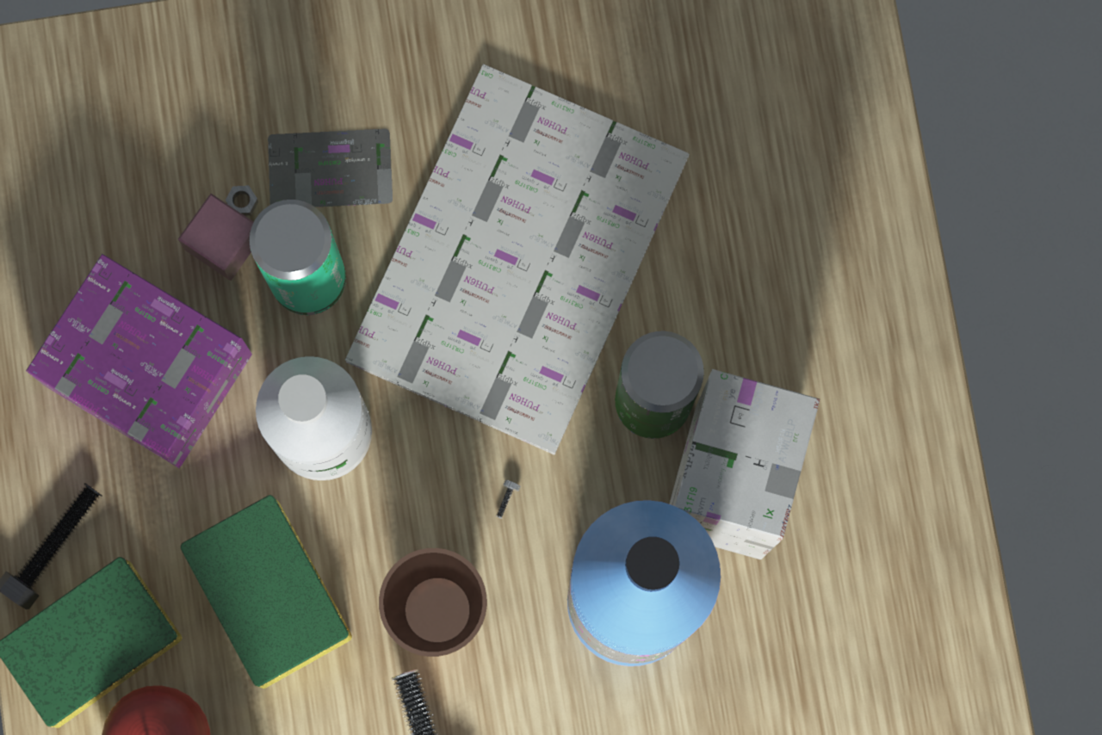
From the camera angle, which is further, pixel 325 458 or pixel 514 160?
pixel 514 160

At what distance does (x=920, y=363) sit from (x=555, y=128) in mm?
303

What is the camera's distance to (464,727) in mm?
1681

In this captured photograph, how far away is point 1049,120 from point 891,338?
0.922m

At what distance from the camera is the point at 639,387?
1.584m

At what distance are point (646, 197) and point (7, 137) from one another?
17.79 inches

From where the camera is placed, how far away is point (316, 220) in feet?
5.249

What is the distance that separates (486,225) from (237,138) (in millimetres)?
188

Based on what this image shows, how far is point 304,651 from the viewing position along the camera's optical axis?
5.416 ft

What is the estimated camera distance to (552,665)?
168.8 cm

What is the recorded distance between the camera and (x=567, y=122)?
1740mm

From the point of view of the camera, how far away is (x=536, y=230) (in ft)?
5.666

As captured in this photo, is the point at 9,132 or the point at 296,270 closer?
the point at 296,270

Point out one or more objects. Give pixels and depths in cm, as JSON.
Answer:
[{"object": "box", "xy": [744, 461], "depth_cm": 155.4}]

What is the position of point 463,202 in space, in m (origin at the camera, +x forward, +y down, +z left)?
(1.730, -0.115, 0.061)

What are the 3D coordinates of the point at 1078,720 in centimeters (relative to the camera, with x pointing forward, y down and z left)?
(247.2, 35.3, -52.6)

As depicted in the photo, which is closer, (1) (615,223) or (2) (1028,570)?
(1) (615,223)

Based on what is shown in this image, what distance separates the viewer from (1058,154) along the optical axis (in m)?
2.566
